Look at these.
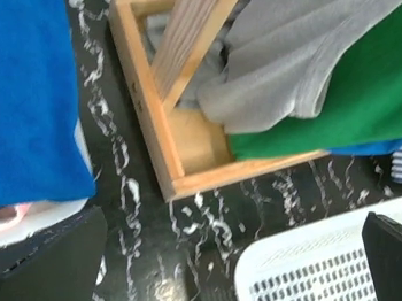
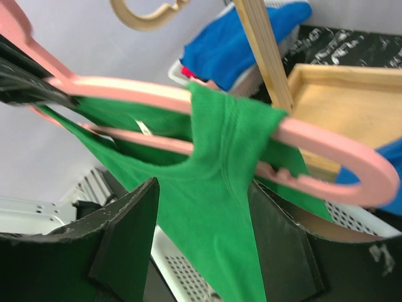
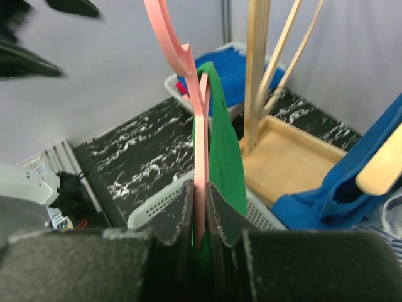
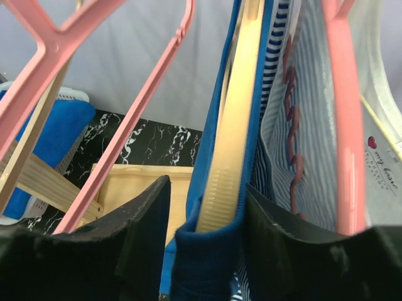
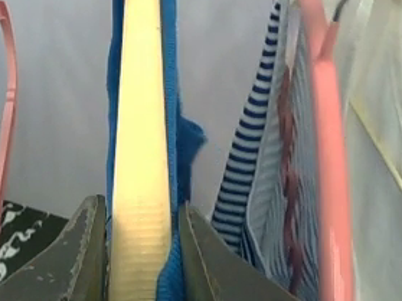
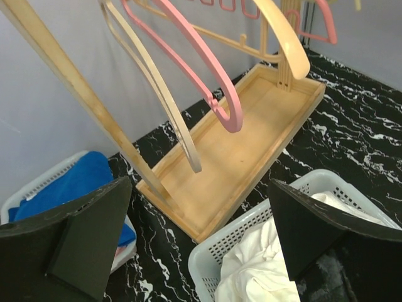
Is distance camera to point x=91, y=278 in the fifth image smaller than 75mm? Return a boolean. false
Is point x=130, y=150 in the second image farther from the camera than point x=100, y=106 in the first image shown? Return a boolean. false
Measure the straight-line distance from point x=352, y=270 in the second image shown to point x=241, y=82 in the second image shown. 546mm
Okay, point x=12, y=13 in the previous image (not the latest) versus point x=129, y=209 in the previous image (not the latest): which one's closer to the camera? point x=129, y=209 in the previous image (not the latest)
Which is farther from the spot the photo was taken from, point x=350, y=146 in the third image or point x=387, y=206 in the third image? point x=350, y=146 in the third image
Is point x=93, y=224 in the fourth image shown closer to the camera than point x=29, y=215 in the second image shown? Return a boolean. true
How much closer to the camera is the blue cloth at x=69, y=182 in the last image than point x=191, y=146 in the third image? 188mm
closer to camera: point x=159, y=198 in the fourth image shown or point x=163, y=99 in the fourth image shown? point x=159, y=198 in the fourth image shown
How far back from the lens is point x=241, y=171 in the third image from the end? 120mm
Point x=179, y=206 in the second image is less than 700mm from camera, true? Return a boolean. true
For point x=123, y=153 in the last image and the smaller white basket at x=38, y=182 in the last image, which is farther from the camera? the smaller white basket at x=38, y=182 in the last image
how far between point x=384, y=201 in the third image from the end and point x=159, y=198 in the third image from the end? 244mm
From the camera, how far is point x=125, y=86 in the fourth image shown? 605mm
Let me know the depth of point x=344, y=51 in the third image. 642mm
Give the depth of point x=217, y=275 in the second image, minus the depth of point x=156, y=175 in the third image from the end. -240mm
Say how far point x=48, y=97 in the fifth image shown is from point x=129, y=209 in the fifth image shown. 528mm
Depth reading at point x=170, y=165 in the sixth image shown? 693mm
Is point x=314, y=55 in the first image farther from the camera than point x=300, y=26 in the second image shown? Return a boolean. false
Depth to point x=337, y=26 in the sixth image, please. 808mm
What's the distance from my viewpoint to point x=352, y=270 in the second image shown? 49mm
